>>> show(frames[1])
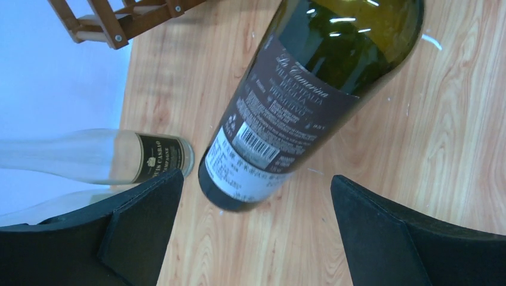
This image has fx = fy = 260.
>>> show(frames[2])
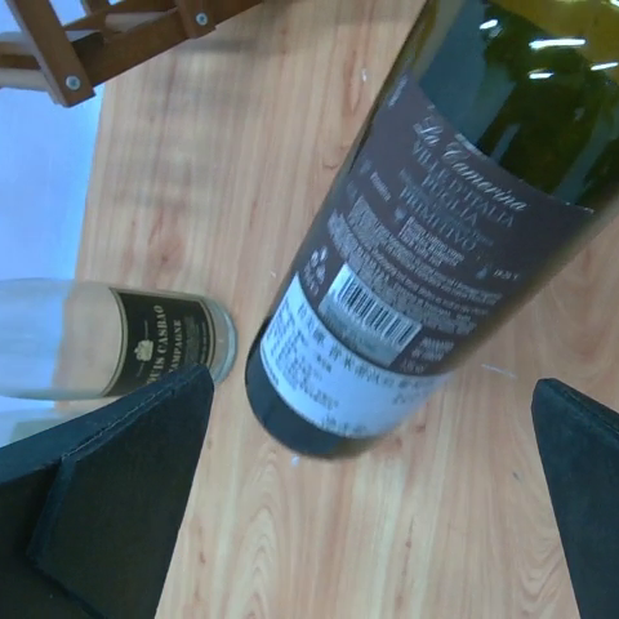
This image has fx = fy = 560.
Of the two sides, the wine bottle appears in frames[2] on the right.
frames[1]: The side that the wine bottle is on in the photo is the right.
